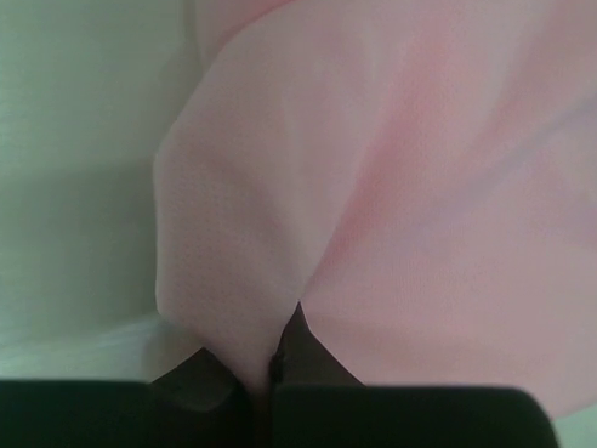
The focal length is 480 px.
what depth is the point at [102, 210] at
[A] 28.9 centimetres
[B] 6.0 centimetres
[C] 13.2 centimetres
[D] 2.7 centimetres
-> C
what depth is the point at [197, 124] at
[A] 7.9 centimetres
[B] 5.2 centimetres
[C] 12.1 centimetres
[D] 3.4 centimetres
-> C
what depth is the point at [123, 84] at
[A] 12.4 centimetres
[B] 6.9 centimetres
-> A
what depth is the point at [308, 188] at
[A] 7.4 centimetres
[B] 13.0 centimetres
-> B
what depth is the point at [32, 352] at
[A] 13.5 centimetres
[B] 24.4 centimetres
-> A
what depth is the point at [418, 290] at
[A] 16.6 centimetres
[B] 32.2 centimetres
-> A
camera to the point at [299, 230] distance pls
[A] 37.7 centimetres
[B] 12.6 centimetres
[C] 21.8 centimetres
[D] 7.3 centimetres
-> B
